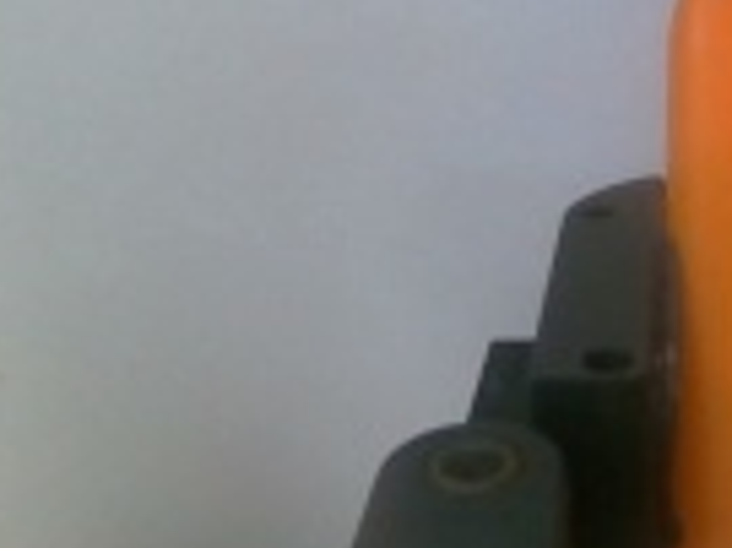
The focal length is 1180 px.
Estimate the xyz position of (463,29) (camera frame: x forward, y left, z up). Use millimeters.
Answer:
(279, -23, 58)

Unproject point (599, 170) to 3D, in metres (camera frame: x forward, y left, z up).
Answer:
(0.233, -0.046, 0.021)

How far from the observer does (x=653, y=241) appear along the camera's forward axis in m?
0.100

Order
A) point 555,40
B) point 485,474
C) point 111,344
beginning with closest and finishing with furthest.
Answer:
point 485,474 → point 111,344 → point 555,40

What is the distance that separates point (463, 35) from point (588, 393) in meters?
0.211

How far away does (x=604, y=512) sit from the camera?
0.079m

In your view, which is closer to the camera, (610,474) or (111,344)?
(610,474)

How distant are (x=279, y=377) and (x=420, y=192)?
50mm

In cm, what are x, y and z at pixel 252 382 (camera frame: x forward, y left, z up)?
(21.3, 1.8, -1.8)

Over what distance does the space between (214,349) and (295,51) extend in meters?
0.093

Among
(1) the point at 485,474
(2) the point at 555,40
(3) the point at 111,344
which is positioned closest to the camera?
(1) the point at 485,474

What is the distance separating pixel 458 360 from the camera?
8.09 inches

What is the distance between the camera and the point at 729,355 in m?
0.088

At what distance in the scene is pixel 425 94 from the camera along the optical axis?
10.40 inches

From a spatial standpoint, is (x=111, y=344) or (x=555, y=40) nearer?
(x=111, y=344)

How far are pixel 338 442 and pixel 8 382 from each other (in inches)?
2.46

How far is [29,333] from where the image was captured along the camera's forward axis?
23.5 cm

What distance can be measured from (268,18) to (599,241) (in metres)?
0.212

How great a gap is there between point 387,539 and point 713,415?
30 mm

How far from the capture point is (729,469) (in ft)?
0.268

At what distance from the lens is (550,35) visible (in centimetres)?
27.1

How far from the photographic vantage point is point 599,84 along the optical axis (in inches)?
9.99

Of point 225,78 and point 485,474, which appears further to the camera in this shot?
point 225,78
